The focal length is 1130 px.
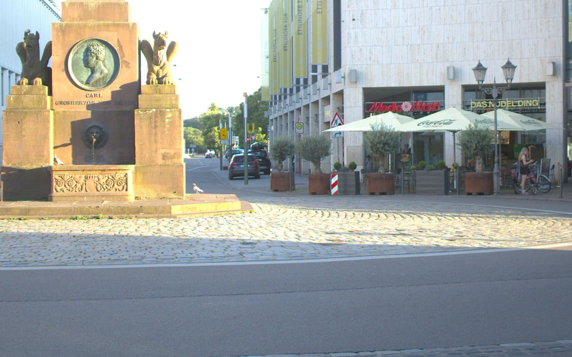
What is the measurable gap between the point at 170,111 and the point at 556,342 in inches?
578

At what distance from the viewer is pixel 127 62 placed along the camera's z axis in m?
23.1

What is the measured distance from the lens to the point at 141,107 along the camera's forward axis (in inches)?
910

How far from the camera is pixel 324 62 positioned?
5520 cm

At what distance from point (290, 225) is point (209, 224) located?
148 centimetres

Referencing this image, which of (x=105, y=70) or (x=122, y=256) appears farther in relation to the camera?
(x=105, y=70)

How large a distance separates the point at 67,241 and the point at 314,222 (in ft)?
18.9

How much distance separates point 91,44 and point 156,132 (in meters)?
2.33

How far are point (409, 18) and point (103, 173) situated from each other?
29.3 m

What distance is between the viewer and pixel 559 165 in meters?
41.6

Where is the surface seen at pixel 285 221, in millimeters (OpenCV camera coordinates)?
(-16, 793, 20746)

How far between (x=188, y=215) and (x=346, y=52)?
34.2 metres

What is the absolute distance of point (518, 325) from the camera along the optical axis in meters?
9.76

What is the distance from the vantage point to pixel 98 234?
57.8ft

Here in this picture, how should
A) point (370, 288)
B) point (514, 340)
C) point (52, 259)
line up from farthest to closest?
point (52, 259) > point (370, 288) > point (514, 340)

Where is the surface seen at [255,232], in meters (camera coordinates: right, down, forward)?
(-0.49, 0.87, 18.11)

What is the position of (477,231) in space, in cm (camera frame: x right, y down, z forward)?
(327, 89, 1931)

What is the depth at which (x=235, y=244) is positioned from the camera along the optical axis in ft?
53.6

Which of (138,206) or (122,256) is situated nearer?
(122,256)

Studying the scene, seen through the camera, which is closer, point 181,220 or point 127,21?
point 181,220

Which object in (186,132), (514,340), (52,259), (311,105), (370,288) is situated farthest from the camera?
(311,105)

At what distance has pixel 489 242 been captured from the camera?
1741cm

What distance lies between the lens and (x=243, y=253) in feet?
49.9
